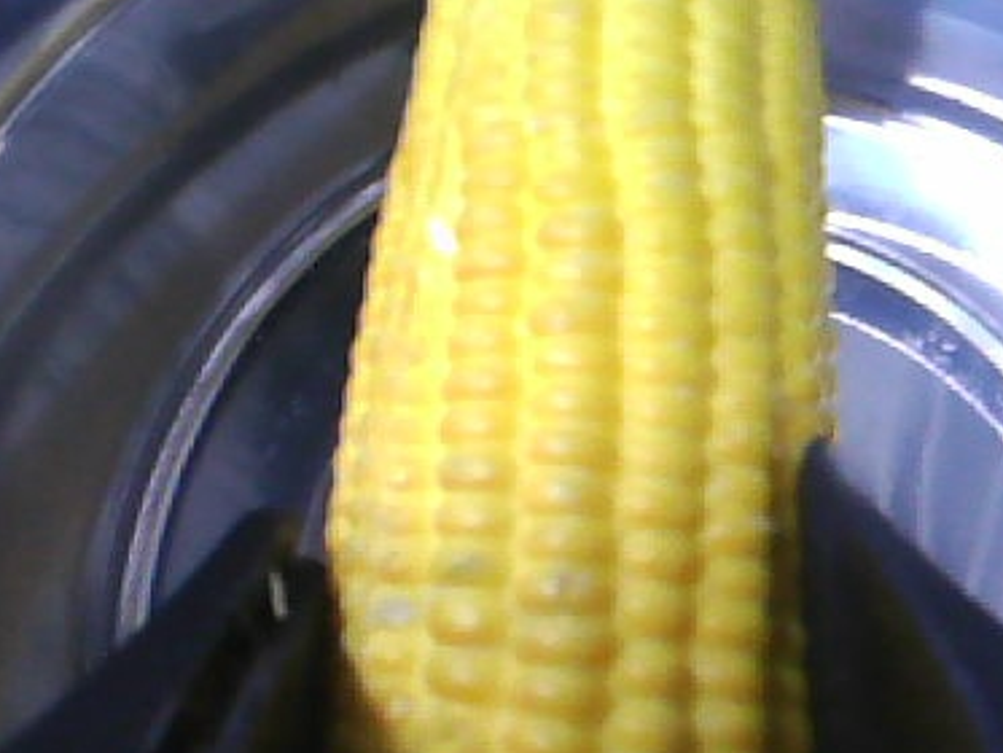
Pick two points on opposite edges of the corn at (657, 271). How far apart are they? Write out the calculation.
Real size ≈ 3.9 cm
Opposite edges: (372, 271), (824, 271)
Size in pixels = 824 − 372 = 452 px
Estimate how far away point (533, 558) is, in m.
0.09
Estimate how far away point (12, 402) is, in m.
0.19
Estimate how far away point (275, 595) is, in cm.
9.3
